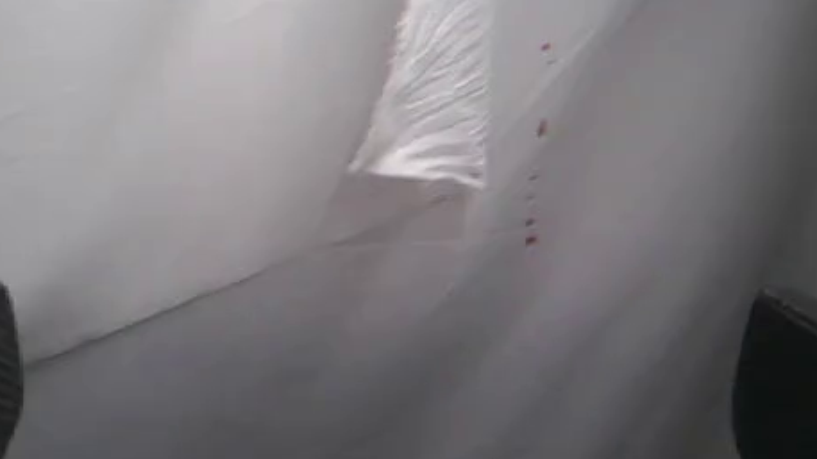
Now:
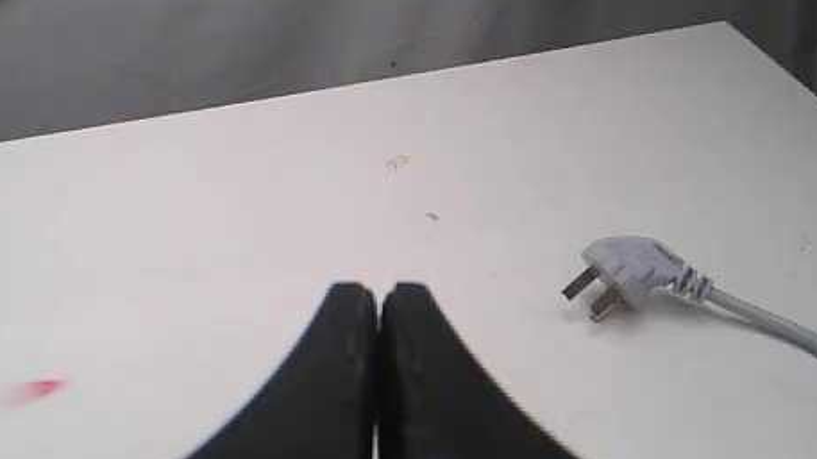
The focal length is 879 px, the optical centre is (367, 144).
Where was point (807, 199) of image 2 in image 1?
out of view
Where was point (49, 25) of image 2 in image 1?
[155, 364]
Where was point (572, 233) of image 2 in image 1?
out of view
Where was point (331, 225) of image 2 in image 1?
out of view
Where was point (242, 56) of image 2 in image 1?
[341, 426]
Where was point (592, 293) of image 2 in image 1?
out of view
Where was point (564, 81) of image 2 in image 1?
out of view
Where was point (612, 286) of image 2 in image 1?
out of view
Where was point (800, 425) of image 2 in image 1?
out of view
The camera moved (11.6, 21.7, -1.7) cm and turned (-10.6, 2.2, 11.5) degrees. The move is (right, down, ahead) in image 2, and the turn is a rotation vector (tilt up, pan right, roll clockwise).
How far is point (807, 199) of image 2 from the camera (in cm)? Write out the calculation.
Same point in image 1: out of view, so can't triangulate
Estimated depth ~ 48.6 cm
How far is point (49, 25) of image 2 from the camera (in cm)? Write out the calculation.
Same point in image 1: (155, 364)
Lens distortion: small
Corrected for the turn = (155, 364) rotated by (10.6, -2.2, -11.5) degrees = (158, 239)
Disparity in y = 239 - 25 = 214 px
Pixels from centre = 239 - 144 = 95 px
Depth = (focal length * move down - pixels from centre * move ahead) / disparity = (879 * 21.7 - 95 * (-1.7)) / 214 = (19074.3 - (-161.5)) / 214 = 19235.8 / 214 = 89.9 cm
